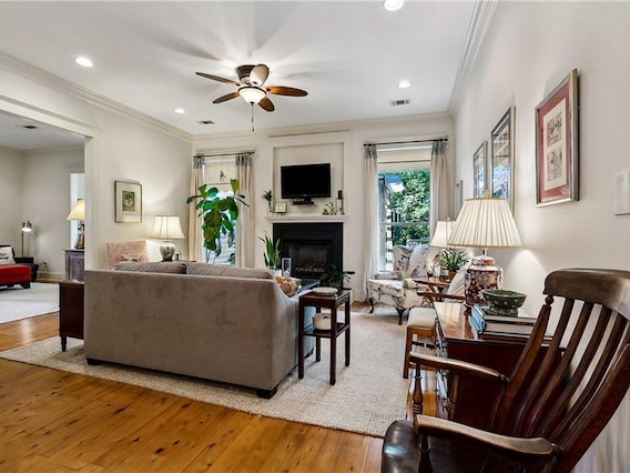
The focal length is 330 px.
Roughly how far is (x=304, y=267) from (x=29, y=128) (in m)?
5.40

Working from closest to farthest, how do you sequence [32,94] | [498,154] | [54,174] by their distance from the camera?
[498,154]
[32,94]
[54,174]

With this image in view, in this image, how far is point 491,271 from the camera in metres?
1.63

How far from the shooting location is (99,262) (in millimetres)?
4628

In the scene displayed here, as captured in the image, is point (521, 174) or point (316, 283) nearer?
point (521, 174)

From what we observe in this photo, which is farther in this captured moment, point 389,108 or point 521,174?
point 389,108

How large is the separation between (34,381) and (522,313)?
11.3ft

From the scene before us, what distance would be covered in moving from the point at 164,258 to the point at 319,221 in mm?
2454

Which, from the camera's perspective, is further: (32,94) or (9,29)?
(32,94)

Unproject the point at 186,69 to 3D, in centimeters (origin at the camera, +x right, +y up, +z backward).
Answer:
(-146, 191, -379)

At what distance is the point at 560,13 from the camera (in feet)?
4.42

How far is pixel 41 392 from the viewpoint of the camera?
2423mm

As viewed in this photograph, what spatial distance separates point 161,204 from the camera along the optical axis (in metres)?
5.77

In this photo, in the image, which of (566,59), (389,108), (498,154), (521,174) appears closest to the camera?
(566,59)

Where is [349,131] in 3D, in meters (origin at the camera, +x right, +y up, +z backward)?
(0.60, 1.76, -5.48)

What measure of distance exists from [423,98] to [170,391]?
447cm

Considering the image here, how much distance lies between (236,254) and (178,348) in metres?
3.63

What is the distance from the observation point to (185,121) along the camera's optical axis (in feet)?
18.5

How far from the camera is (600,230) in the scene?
1.06 meters

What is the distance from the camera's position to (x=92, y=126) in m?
4.53

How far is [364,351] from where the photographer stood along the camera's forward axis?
10.3 ft

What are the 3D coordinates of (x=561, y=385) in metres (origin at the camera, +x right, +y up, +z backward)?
(0.92, -0.55, -1.19)

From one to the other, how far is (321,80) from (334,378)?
132 inches
